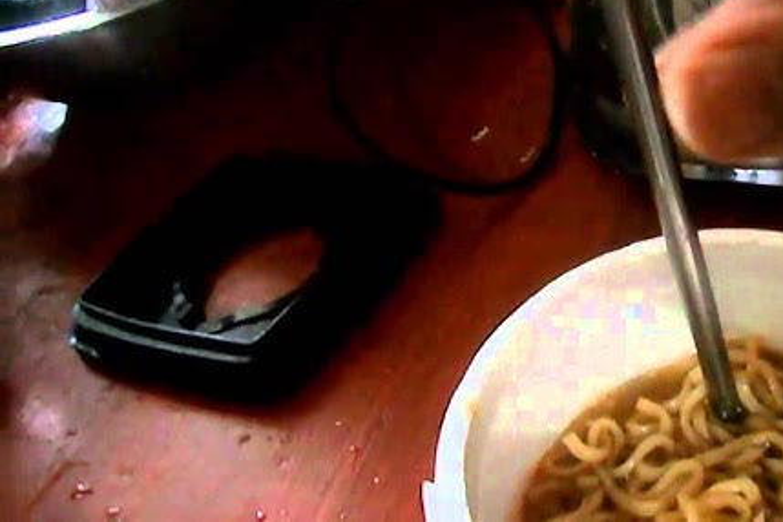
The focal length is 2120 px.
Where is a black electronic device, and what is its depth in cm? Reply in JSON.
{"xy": [212, 234], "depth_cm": 66.2}
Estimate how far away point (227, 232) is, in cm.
66.4
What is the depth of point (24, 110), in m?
0.75
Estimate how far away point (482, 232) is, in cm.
65.3
